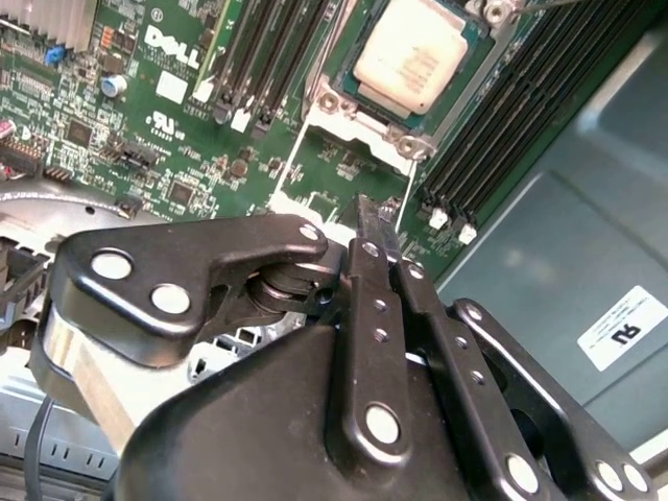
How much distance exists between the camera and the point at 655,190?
0.510ft

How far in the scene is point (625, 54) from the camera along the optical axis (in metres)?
0.198

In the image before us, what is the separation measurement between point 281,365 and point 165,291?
0.023 metres

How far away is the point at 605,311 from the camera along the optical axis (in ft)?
0.501

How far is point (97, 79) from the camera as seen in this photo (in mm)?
202

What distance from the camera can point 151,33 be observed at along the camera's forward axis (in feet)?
0.628

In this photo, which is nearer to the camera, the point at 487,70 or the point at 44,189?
the point at 487,70

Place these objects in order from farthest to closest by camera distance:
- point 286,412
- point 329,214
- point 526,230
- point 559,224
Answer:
point 329,214, point 526,230, point 559,224, point 286,412

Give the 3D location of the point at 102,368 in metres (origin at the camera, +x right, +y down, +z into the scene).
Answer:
(-0.037, 0.019, 0.065)

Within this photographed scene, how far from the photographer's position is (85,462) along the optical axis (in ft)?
0.758

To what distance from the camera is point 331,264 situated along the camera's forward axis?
11.3cm

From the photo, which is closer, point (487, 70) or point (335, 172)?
point (487, 70)

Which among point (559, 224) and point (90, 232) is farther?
point (559, 224)

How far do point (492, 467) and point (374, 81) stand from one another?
0.568 feet

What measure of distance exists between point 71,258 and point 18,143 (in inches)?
8.06

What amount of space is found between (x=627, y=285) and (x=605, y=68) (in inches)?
4.60

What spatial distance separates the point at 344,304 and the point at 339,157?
0.476 feet

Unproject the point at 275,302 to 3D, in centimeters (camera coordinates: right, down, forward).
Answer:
(-1.5, 1.4, 10.9)

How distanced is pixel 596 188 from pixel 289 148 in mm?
148

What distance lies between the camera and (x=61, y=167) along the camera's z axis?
0.225 metres

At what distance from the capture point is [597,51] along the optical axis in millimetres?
196

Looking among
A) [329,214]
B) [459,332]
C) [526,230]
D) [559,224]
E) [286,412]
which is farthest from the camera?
[329,214]

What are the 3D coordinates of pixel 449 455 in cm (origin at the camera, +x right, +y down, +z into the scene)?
(2.0, 3.6, 7.1)
